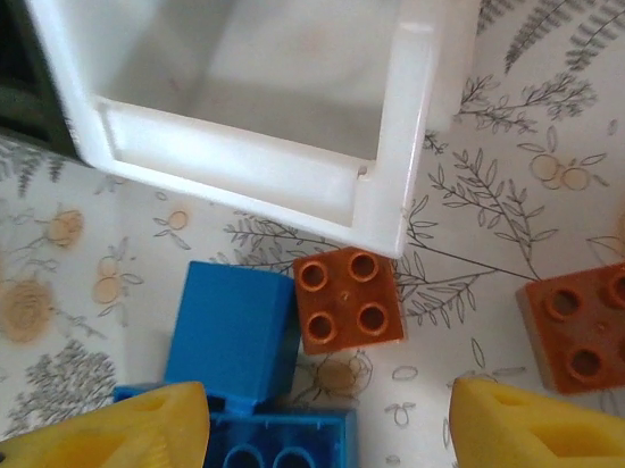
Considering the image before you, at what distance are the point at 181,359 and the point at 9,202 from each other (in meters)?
0.14

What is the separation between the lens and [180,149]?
0.14m

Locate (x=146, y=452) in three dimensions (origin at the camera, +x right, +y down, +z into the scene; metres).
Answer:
(-0.024, 0.032, 0.065)

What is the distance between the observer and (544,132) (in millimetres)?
153

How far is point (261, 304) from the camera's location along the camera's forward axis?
5.24 inches

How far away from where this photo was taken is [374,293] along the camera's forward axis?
137mm

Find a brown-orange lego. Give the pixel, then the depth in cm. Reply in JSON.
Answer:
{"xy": [347, 298], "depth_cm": 13.8}

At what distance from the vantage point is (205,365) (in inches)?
5.26

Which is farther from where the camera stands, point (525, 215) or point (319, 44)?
point (319, 44)

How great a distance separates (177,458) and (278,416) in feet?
0.19

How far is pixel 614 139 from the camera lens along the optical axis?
0.478 ft

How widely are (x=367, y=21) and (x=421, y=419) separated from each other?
15.3cm

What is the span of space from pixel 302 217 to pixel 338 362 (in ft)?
0.18

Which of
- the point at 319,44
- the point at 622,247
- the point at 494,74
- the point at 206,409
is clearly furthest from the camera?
the point at 319,44

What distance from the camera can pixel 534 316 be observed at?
0.403 ft

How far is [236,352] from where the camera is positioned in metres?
0.13

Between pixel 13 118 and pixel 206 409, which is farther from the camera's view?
pixel 13 118

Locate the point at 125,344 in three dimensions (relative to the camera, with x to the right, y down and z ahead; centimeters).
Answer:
(-7.5, 4.4, 17.9)
